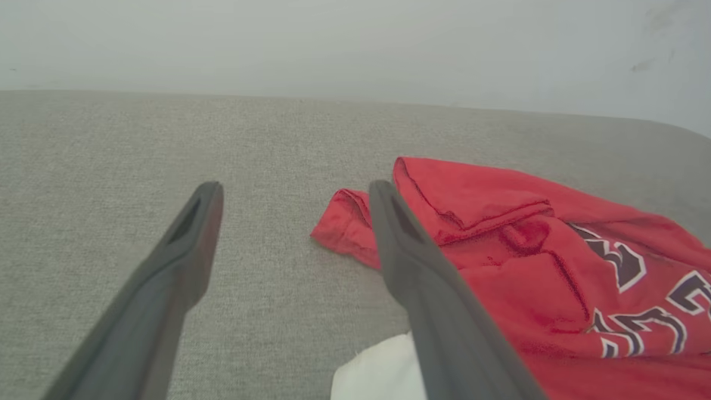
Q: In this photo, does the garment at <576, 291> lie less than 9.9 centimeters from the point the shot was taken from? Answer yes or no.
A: No
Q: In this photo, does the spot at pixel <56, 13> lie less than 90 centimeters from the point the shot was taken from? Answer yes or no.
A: Yes
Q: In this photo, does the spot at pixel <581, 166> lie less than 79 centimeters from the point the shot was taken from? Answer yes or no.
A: Yes
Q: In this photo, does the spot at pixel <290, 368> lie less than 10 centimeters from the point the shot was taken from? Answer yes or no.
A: No
